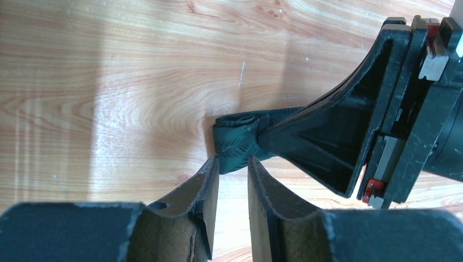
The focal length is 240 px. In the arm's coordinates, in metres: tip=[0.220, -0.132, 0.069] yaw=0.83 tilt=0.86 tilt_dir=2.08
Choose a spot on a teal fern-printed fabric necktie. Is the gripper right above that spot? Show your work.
Teal fern-printed fabric necktie: at (237, 128)
Spot straight below the gripper: (209, 146)
Offset right in the picture ≈ 0.016 m
Offset up in the picture ≈ 0.018 m
Picture right, in the arm's axes = (cos(yaw), sin(yaw)) = (cos(0.83), sin(0.83)) = (0.675, 0.738)
Picture up, in the arm's axes = (-sin(yaw), cos(yaw)) = (-0.738, 0.675)
Move = offset right × picture right + offset up × picture up = 0.016 × (0.675, 0.738) + 0.018 × (-0.738, 0.675) = (-0.002, 0.024) m
New position = tip + move = (0.220, -0.132) + (-0.002, 0.024) = (0.218, -0.108) m
Length of the move = √((-0.002)² + 0.024²) = 0.024 m
Lined up (within 0.02 m)? 0.024 ≥ 0.02, so no
